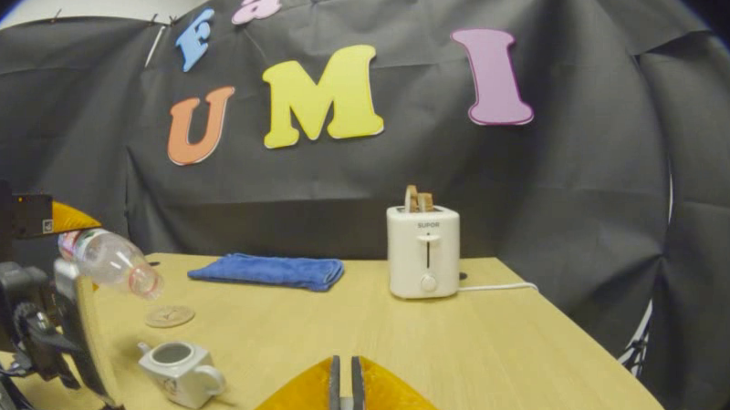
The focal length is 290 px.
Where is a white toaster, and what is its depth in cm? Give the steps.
Position in the image: (422, 250)
Endpoints: (388, 253), (458, 251)
Apparent size = √((458 − 388)² + (253 − 251)²) = 70 px
Real size ≈ 11.5 cm
Distance = focal length × real size ÷ apparent size = 290 × 11.5 ÷ 70 = 47.6 cm
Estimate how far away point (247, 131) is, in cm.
76.5
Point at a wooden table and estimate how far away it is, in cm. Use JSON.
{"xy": [495, 353], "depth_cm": 27.6}
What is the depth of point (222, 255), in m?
0.846
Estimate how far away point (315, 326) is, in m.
0.393
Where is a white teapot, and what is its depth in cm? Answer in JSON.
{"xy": [179, 372], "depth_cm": 18.3}
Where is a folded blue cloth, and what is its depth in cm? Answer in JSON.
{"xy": [267, 271], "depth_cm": 59.7}
